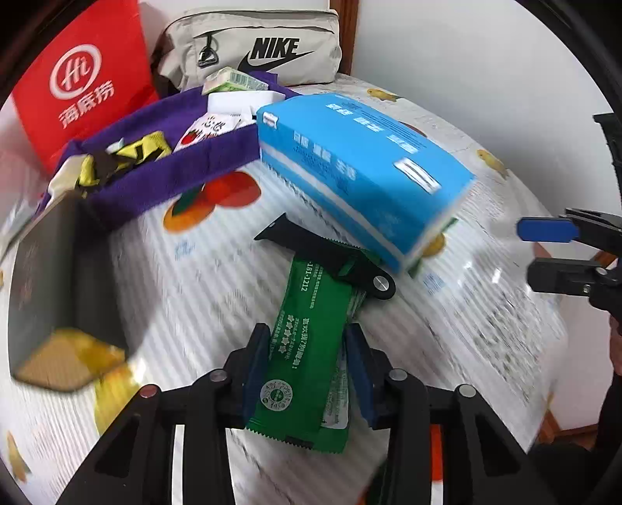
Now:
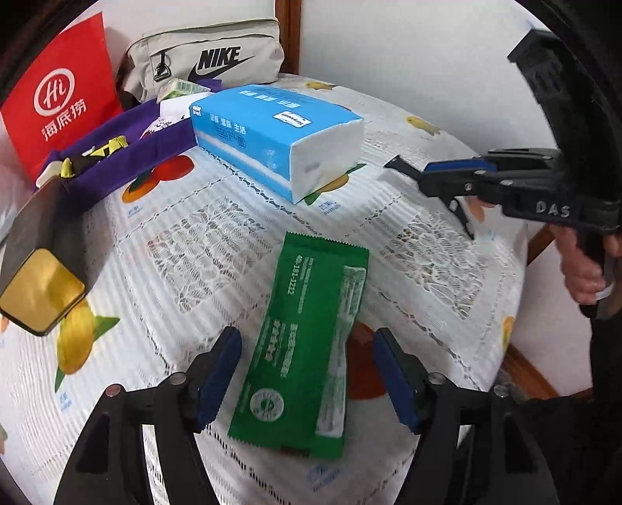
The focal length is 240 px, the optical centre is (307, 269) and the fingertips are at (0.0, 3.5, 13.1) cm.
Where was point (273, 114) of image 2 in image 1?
[392, 160]
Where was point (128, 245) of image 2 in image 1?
[182, 304]
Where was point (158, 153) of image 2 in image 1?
[209, 166]
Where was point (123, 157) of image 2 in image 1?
[163, 168]
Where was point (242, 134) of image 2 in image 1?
[348, 177]
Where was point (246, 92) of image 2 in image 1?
[336, 107]
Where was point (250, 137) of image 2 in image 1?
[360, 187]
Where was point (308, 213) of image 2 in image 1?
[414, 292]
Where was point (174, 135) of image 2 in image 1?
[232, 145]
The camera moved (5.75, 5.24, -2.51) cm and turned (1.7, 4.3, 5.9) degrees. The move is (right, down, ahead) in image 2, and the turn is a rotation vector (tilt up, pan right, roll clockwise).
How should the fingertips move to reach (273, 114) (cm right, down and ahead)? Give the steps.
In image 1: (392, 160)
Lens distortion: too large to triangulate
Depth by eye ≈ 14.8 cm
Right of the camera ≈ -2.5 cm
Down from the camera ≈ -11.4 cm
Offset = (right, down, depth) - fingertips = (-2.5, -11.4, 14.8) - (0.0, 3.5, 13.1) = (-2.5, -14.9, 1.7) cm
Would closing now pinch that exact spot? no
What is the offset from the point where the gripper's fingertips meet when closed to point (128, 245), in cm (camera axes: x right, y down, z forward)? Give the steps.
In image 1: (182, 304)
Lens distortion: too large to triangulate
Depth by eye ≈ 15.0 cm
Right of the camera ≈ -14.2 cm
Down from the camera ≈ -1.9 cm
Offset = (right, down, depth) - fingertips = (-14.2, -1.9, 15.0) - (0.0, 3.5, 13.1) = (-14.2, -5.4, 1.9) cm
Would closing now pinch that exact spot? no
